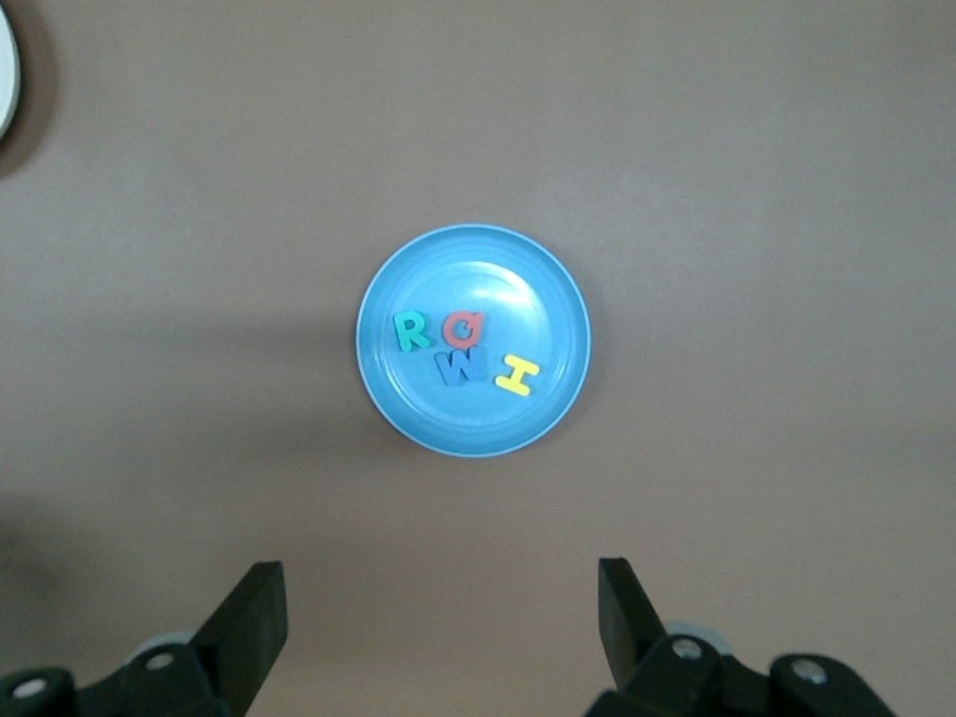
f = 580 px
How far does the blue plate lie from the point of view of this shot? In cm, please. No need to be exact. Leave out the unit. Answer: 50
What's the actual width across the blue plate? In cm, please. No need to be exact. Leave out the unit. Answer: 20
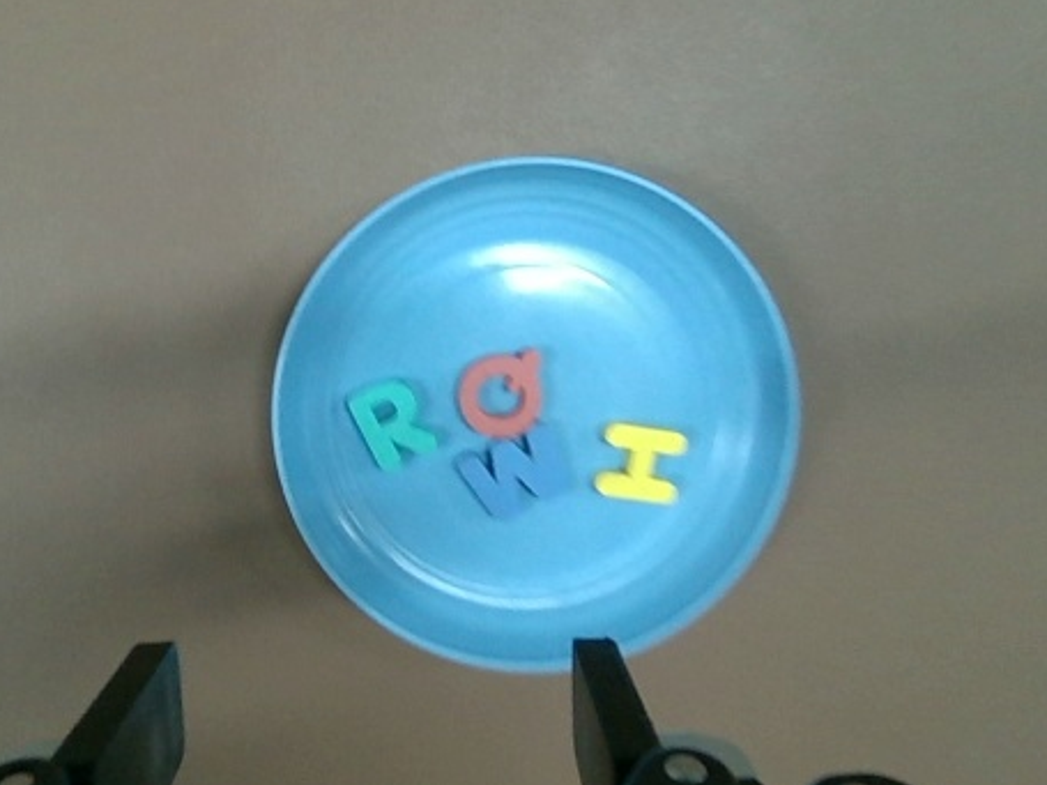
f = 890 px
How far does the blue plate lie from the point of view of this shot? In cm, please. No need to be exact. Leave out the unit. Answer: 35
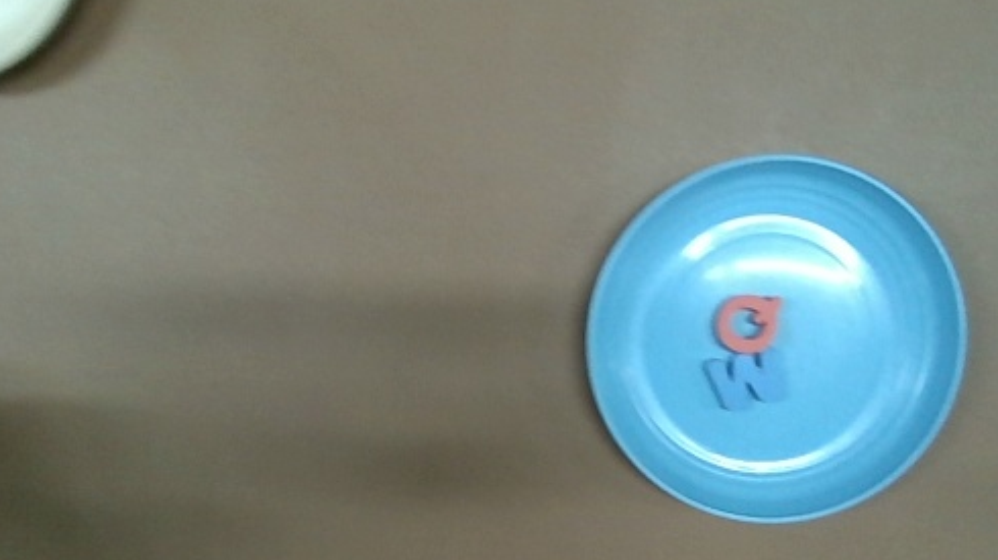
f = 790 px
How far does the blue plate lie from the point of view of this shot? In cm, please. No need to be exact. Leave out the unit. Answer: 44
